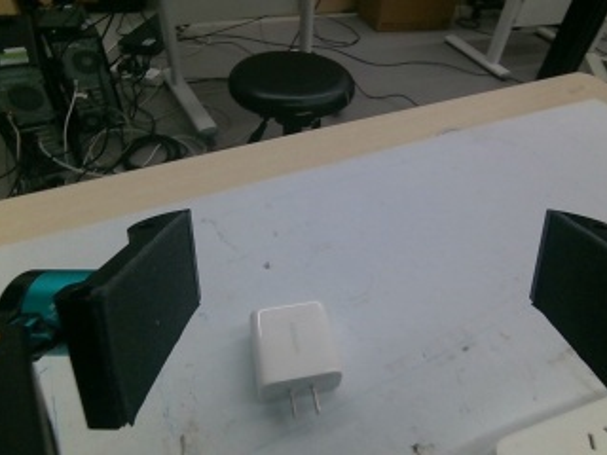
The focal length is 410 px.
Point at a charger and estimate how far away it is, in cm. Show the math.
Pixel: (296, 355)
Opposite edges: (288, 305), (301, 391)
Size in pixels = √((301 − 288)² + (391 − 305)²) = 87 px
Actual size ≈ 5.0 cm
Distance from the camera = focal length × actual size / size in pixels = 410 × 5.0 / 87 = 23.6 cm
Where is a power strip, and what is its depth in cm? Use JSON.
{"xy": [594, 431], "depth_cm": 21.3}
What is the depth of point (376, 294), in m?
0.30
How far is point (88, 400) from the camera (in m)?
0.07
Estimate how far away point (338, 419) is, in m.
0.23
